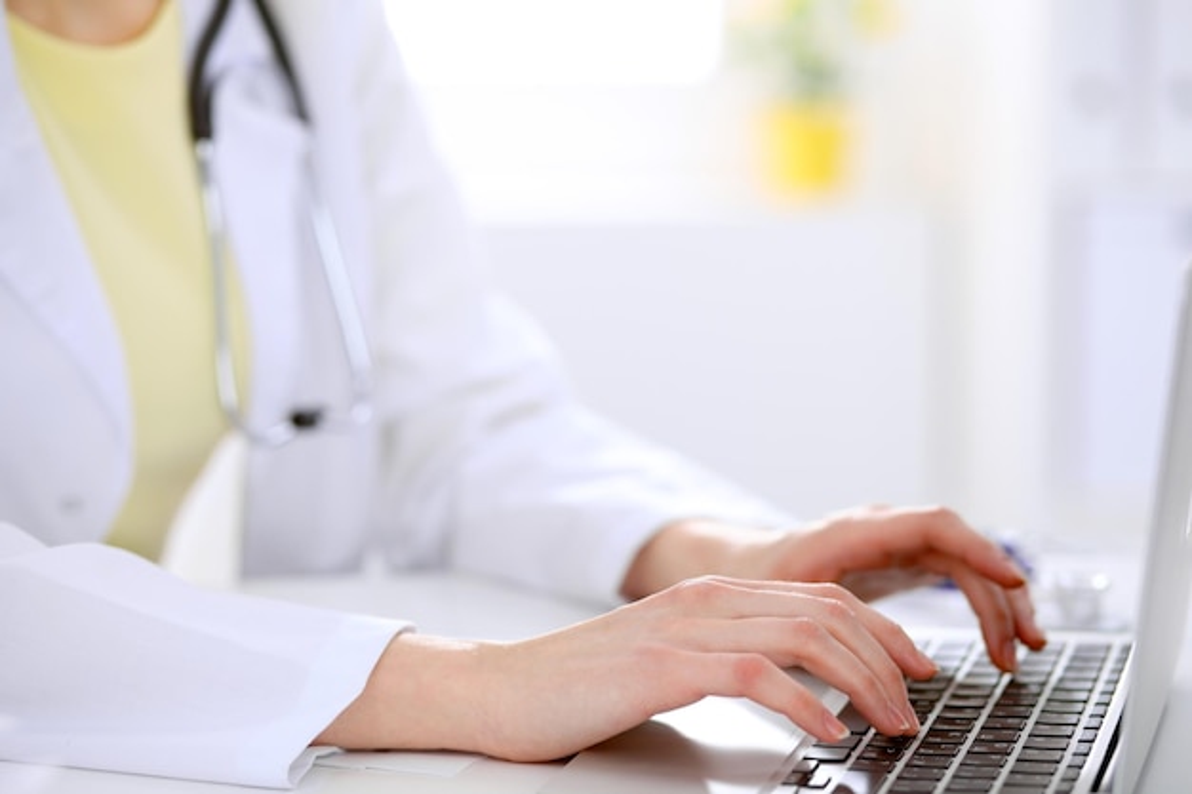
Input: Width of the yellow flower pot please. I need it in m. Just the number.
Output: 0.12
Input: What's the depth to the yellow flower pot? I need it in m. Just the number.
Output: 3.65
